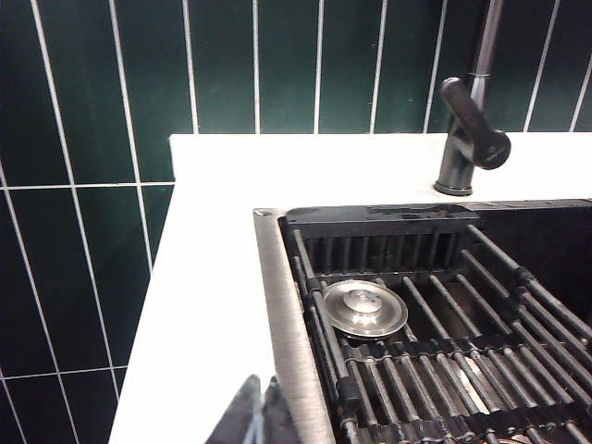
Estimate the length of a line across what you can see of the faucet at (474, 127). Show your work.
Actual size ≈ 18.8 cm
Endpoints: (470, 193), (481, 30)
Apparent size = √((481 − 470)² + (193 − 30)²) = 163 px
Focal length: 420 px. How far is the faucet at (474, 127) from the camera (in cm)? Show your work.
Distance = focal length × actual size / apparent size = 420 × 18.8 / 163 = 48.4 cm
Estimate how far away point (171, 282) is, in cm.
33.2
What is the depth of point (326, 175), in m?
0.569
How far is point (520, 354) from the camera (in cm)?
37.4
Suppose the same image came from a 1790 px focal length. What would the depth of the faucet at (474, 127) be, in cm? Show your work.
Distance = focal length × actual size / apparent size = 1790 × 18.8 / 163 = 206.5 cm
